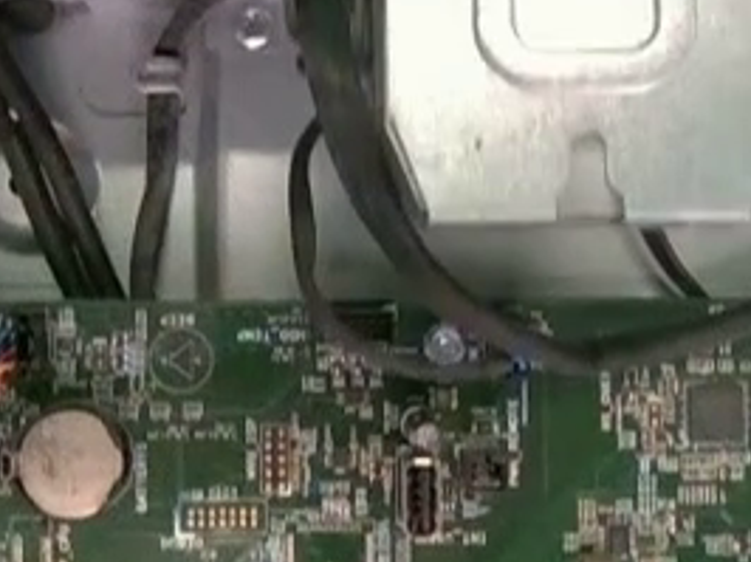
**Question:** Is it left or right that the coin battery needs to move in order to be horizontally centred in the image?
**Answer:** right

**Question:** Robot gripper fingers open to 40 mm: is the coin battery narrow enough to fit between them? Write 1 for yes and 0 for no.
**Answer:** 1

